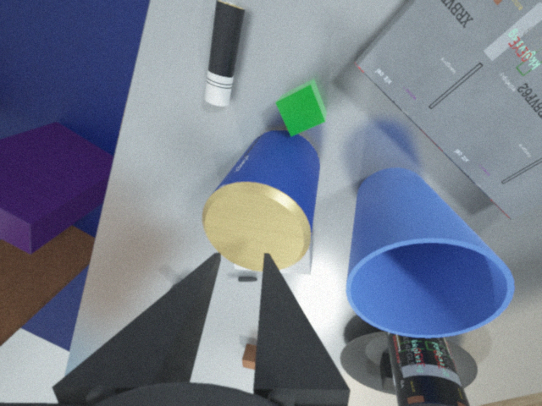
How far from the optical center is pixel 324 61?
0.659 ft

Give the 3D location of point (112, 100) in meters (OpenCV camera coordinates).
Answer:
(-0.797, -0.517, 1.292)

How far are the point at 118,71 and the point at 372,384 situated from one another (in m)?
1.487

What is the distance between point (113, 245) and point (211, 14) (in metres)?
0.343

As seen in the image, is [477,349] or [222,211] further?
[477,349]

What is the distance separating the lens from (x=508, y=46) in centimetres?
15.4

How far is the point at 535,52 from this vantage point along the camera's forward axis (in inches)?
6.02

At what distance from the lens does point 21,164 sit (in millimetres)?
1167

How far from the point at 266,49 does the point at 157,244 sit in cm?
28.9

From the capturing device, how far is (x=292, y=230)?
15.7 cm

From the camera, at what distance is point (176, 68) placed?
22.8cm

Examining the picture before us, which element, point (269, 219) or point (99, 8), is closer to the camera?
point (269, 219)

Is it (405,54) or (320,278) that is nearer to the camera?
(405,54)

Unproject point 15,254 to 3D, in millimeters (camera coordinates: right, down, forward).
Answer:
(-1607, 322, 1620)

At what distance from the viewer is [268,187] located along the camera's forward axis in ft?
0.488

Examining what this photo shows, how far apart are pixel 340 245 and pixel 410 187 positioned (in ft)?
0.401

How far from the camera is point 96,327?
0.566 meters
